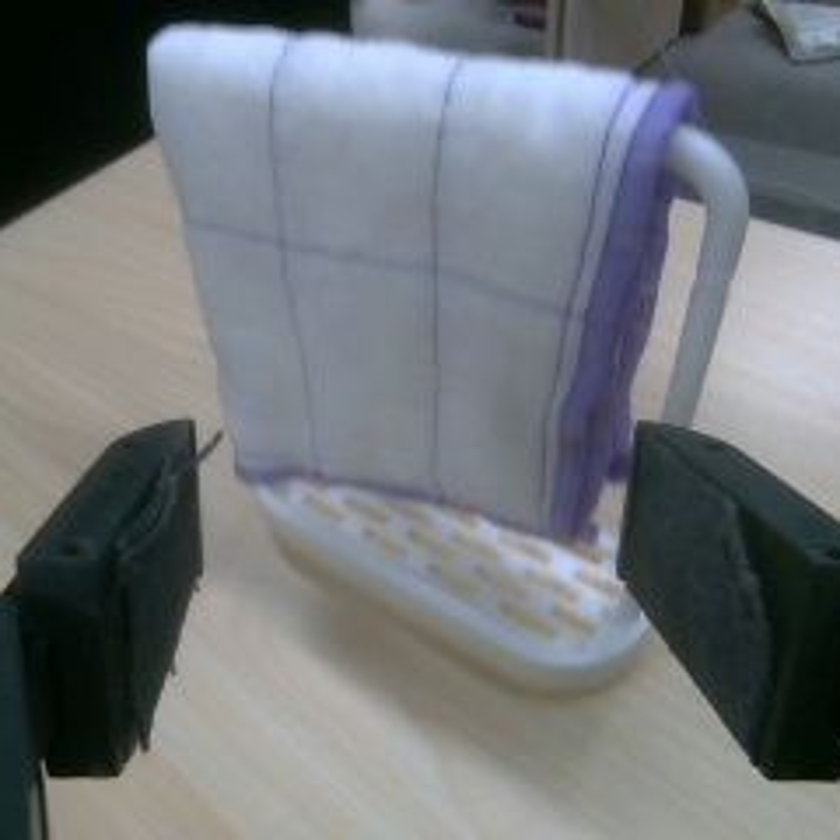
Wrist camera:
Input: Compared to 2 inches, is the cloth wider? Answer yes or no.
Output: Yes.
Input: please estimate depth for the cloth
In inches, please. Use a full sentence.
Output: Along the camera's viewing axis, the cloth is 6.7 inches out.
